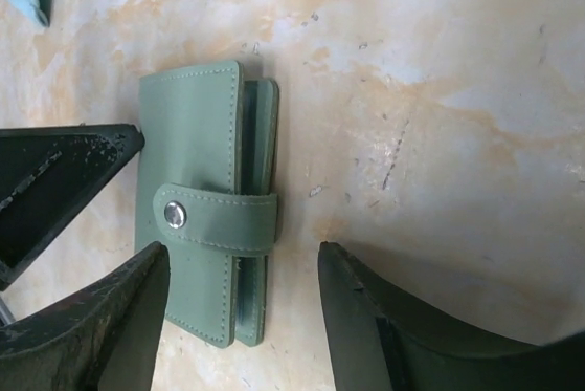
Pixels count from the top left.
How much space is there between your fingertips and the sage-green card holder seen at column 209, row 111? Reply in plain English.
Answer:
Distance from the fingertips to the sage-green card holder: 2.1 in.
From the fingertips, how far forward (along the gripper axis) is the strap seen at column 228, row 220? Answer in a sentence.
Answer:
Only counting the approach direction, the strap seen at column 228, row 220 is forward of the fingertip plane by 0.5 in.
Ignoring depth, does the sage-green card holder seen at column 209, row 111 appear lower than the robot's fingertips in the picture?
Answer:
No.
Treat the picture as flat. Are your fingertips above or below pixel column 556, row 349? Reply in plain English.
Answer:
The fingertips appear above pixel column 556, row 349 in the picture.
